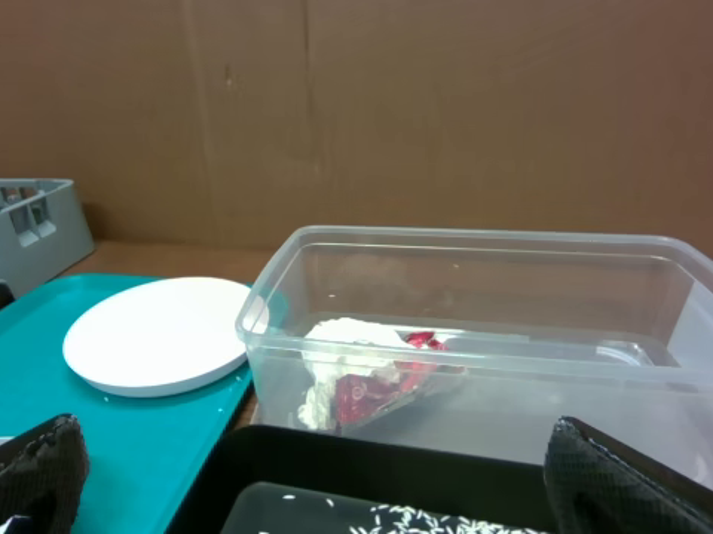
From the lens, the spot at (118, 490) is about thirty centimetres away.
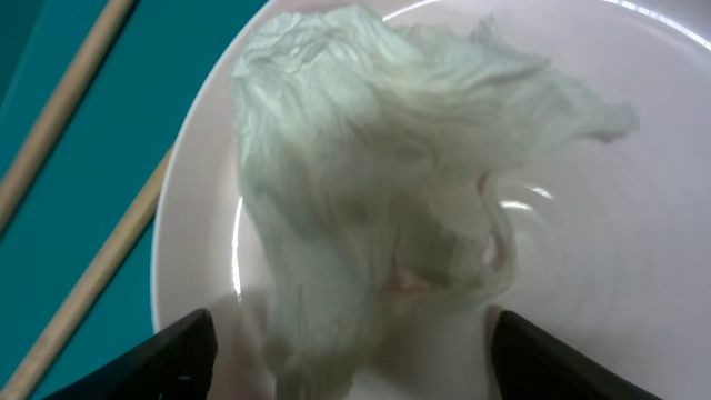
From the lens, the spot at (334, 77) is about ten centimetres away.
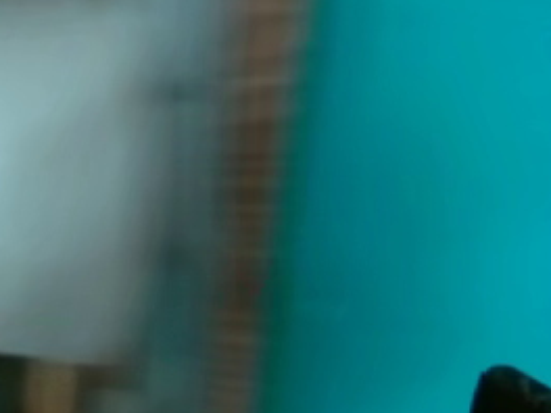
From the lens, the spot at (464, 23) is about twenty-six centimetres away.
